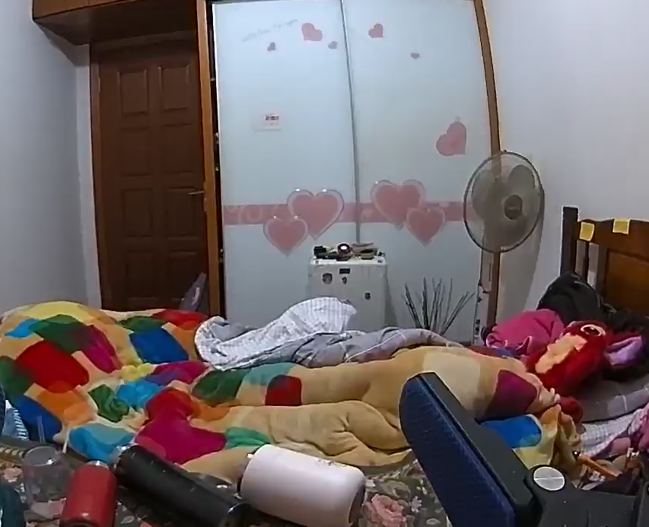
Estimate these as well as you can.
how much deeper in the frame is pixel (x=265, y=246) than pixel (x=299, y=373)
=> 1.3m
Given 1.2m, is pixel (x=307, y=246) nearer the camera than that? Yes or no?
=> no
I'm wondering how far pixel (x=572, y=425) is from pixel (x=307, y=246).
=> 1.6m
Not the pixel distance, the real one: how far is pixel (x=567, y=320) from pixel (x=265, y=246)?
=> 1.5m
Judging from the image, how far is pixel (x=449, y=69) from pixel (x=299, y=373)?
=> 1.9m
